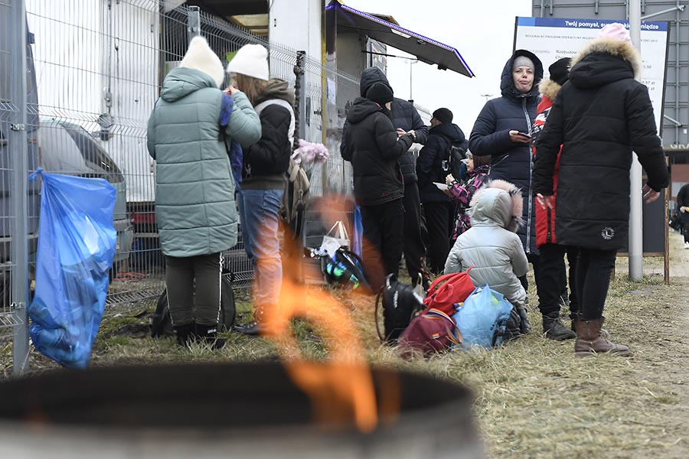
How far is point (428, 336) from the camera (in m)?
5.012
